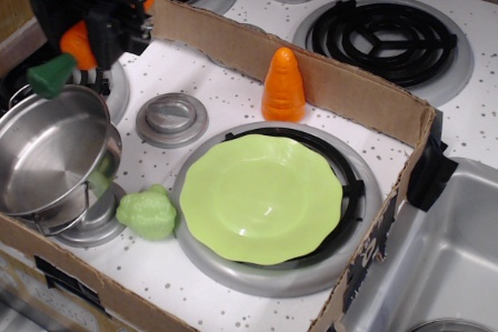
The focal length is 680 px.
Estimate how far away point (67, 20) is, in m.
0.426
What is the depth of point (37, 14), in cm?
41.1
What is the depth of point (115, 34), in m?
0.391
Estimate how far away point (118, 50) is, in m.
0.419
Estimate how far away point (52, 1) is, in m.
0.406
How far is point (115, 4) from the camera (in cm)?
37.8
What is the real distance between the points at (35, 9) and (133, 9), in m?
0.067
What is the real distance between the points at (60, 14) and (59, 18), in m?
0.002
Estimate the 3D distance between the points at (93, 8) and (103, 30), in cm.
1.4
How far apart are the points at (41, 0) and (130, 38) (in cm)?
5.8
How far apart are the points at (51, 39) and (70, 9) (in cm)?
2.2
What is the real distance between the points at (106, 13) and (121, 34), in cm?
3.9
